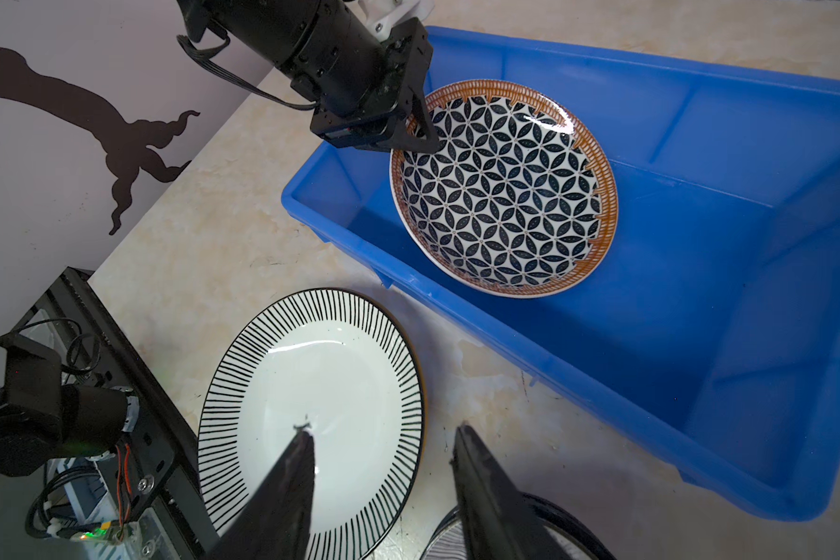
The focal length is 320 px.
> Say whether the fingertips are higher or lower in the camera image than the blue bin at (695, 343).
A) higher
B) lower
B) lower
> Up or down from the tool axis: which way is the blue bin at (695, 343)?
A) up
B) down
B) down
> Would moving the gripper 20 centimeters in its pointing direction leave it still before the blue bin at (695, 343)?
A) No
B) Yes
A) No
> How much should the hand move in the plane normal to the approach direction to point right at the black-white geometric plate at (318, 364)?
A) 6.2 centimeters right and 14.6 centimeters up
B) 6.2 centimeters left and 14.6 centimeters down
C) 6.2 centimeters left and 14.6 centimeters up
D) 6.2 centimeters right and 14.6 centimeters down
B) 6.2 centimeters left and 14.6 centimeters down
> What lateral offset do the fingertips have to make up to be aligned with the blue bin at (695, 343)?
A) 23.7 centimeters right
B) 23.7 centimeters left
A) 23.7 centimeters right
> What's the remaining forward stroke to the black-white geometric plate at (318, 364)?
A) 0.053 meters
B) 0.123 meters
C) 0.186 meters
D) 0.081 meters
C) 0.186 meters
